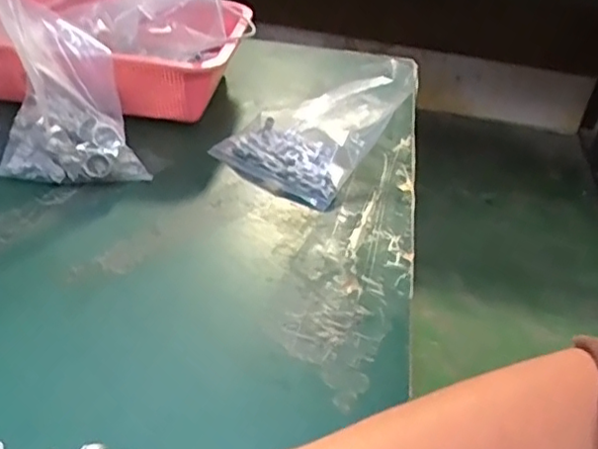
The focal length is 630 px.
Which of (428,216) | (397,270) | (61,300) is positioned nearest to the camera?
(61,300)

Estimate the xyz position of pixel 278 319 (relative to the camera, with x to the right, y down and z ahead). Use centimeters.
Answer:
(-1.5, 6.8, 44.8)

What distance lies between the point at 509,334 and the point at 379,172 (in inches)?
39.17

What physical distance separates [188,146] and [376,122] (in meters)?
0.191

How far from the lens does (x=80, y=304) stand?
0.443 metres

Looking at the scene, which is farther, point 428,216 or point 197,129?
point 428,216

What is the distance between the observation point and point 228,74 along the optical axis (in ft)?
2.583

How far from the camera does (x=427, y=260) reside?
1.739 meters

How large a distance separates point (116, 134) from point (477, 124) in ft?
6.092

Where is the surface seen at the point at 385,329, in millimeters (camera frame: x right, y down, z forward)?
(62, 75, 445)

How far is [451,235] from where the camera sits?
175.3cm

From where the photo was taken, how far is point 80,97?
55.5cm

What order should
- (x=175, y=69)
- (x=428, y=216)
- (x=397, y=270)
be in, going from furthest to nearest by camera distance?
(x=428, y=216), (x=175, y=69), (x=397, y=270)

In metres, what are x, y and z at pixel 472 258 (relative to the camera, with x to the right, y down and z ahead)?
(0.480, 0.094, 1.732)

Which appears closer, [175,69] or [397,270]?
[397,270]

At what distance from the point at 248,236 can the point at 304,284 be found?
0.235 feet

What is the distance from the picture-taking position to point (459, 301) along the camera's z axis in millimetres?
1555

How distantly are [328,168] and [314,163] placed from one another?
0.020 metres

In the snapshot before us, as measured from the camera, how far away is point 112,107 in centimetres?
58.8

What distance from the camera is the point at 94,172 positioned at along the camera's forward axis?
557 mm

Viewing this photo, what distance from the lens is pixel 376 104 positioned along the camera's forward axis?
2.146 ft

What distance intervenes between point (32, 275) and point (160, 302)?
0.324 feet

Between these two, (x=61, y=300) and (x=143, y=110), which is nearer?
(x=61, y=300)
